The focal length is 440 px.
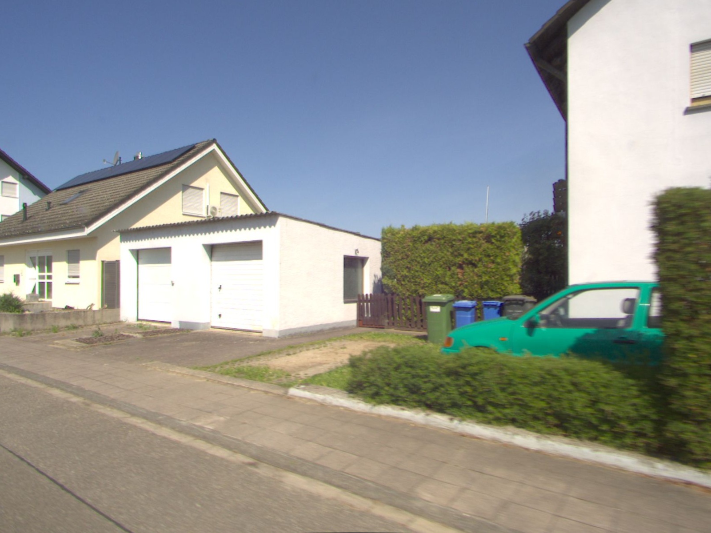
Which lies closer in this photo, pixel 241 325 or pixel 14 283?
pixel 241 325

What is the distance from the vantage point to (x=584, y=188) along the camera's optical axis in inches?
361

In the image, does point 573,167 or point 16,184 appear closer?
point 573,167

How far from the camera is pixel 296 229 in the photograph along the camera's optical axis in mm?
10793

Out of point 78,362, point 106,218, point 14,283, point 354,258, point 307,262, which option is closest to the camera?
point 78,362

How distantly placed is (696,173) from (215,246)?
11.0 m

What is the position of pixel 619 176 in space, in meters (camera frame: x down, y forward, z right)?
(-1.73, 8.80, 5.29)

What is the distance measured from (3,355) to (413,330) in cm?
931

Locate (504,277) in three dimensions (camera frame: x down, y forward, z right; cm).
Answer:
(26, 1054, 359)

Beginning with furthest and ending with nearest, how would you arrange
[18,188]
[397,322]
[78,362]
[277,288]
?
[18,188], [397,322], [277,288], [78,362]

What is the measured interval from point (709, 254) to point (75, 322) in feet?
49.2

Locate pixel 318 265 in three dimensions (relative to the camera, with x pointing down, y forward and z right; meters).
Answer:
(-0.03, 11.52, -0.97)

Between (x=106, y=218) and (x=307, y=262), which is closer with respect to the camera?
(x=307, y=262)

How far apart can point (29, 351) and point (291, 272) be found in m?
5.74

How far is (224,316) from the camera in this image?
466 inches

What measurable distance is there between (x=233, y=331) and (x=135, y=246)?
16.5ft

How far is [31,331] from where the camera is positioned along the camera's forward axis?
1178cm

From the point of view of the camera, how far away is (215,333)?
11.2 metres

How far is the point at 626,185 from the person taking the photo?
875 cm

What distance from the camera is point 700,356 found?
3049 millimetres

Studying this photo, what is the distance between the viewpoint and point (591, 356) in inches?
185

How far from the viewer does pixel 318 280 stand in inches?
455

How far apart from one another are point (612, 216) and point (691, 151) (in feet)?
5.47
